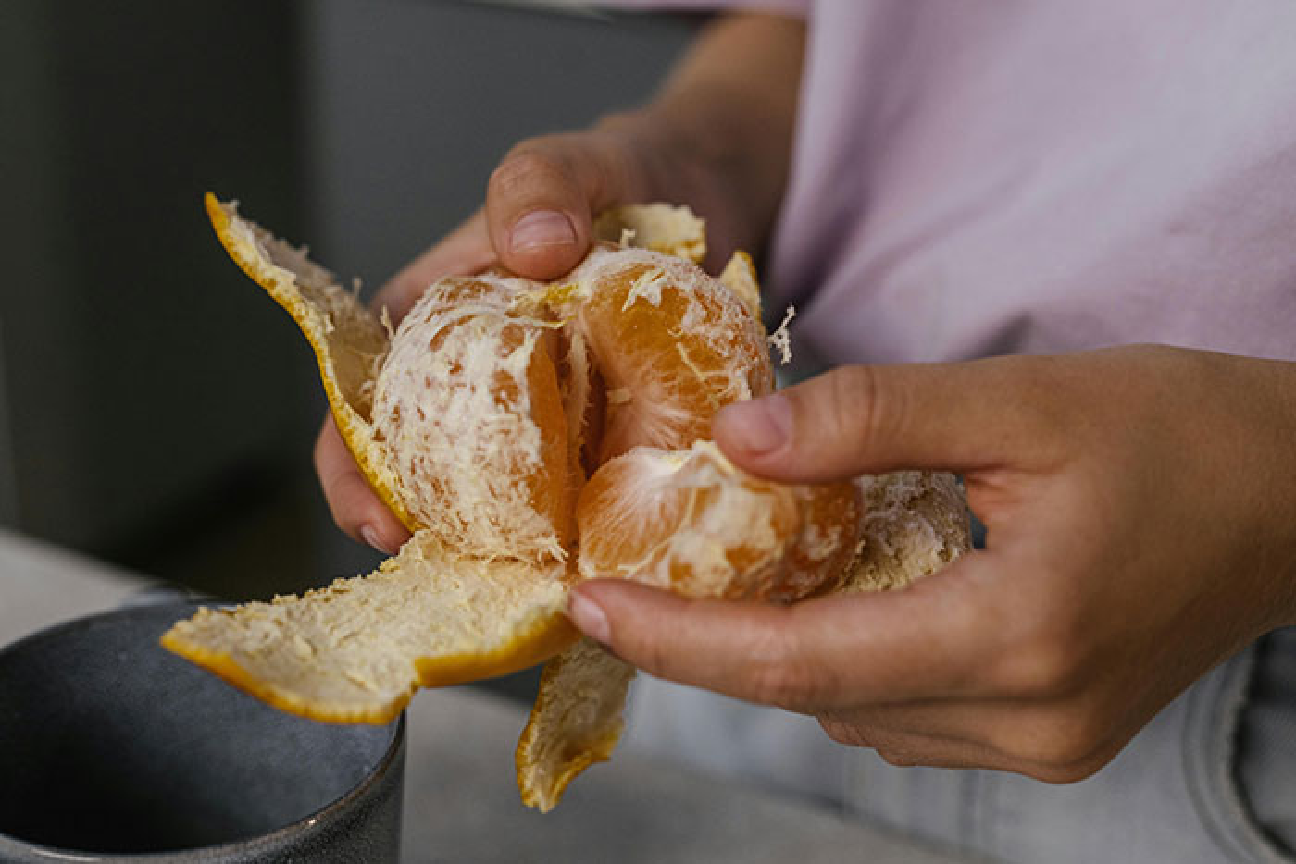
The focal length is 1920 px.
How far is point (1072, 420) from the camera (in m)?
0.307
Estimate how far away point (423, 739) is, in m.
0.438
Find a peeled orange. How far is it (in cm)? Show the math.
Position in the image: (547, 483)
Endpoints: (163, 639), (947, 478)
Apparent size = sqrt((947 - 163)^2 + (639 - 478)^2) = 800 px
True size ≈ 14.0 cm
Distance from the camera = focal length * true size / apparent size = 1920 * 14.0 / 800 = 33.6 cm
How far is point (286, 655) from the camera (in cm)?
31.1
